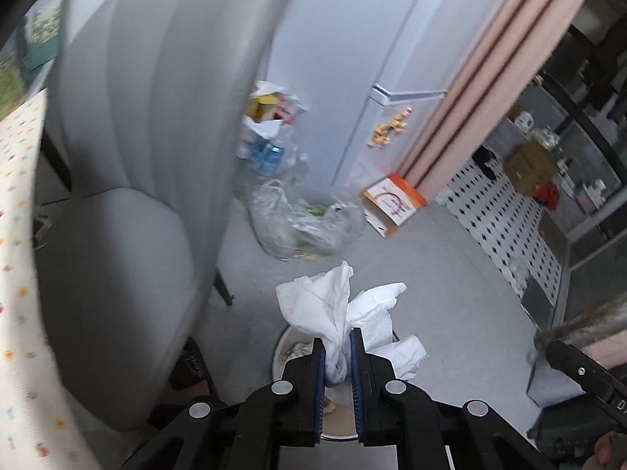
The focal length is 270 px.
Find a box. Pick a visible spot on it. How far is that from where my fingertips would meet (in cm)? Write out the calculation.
Where the fingertips would meet: pixel (335, 339), depth ≈ 13.1 cm
Box: pixel (390, 202), depth ≈ 108.2 cm
Ahead = object depth − fingertip depth = 108.2 − 13.1 = 95.1 cm
Right of the fingertips ≈ 22.9 cm
Down from the fingertips ≈ -31.7 cm
Distance = √(ahead² + right² + down²) = √(95.1² + 22.9² + (-31.7)²) = 102.8 cm
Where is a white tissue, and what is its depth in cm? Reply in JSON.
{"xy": [313, 303], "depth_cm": 13.3}
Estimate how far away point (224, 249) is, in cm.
89.2
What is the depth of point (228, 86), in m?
0.184
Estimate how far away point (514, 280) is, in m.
1.307
